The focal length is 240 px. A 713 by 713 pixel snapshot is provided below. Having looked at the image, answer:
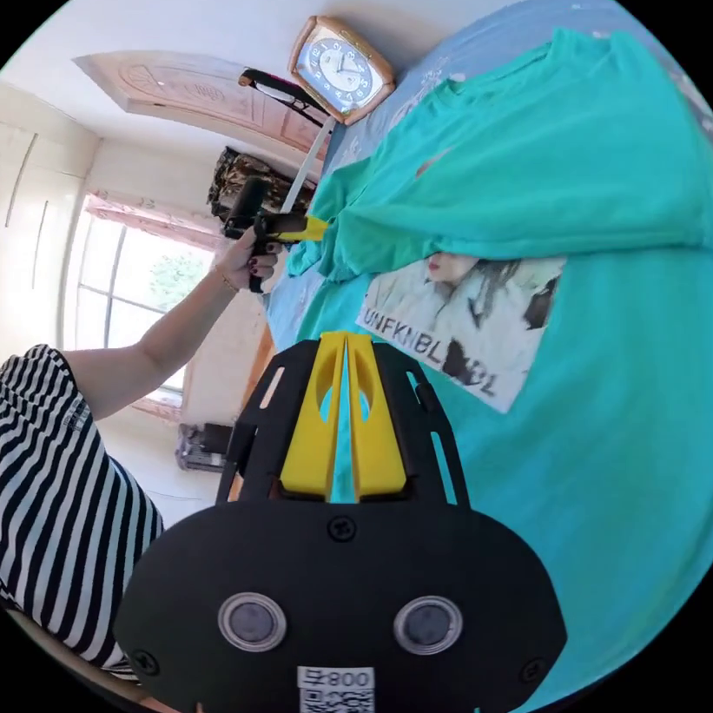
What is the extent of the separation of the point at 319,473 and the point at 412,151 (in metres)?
0.469

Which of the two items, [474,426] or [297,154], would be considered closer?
[474,426]

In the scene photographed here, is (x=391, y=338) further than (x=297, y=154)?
No

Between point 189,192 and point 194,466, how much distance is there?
4014 millimetres

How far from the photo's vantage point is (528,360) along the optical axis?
0.468ft

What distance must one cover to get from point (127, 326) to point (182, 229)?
1.711 meters

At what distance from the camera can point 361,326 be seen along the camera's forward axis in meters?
0.326

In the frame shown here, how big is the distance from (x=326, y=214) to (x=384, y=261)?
29.1 centimetres

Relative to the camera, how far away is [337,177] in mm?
484

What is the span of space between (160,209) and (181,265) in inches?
31.61

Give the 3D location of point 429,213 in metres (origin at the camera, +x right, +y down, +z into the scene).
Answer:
(0.078, -0.148, 0.221)

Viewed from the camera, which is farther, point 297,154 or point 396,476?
point 297,154

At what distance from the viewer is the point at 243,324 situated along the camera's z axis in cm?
320.8

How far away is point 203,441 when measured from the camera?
3372mm

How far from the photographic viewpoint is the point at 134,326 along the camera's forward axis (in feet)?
8.622

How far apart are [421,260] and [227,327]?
346.0 centimetres

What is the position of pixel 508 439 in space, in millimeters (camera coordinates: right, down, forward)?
(101, 55, 139)

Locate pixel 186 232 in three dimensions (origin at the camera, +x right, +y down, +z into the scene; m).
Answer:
(-2.072, -1.492, 2.275)

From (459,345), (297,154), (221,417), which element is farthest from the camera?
(221,417)

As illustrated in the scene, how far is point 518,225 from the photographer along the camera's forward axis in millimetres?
145

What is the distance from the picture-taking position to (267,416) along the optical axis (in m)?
0.076

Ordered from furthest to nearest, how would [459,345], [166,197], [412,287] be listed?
[166,197]
[412,287]
[459,345]

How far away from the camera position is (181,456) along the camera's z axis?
10.119 feet
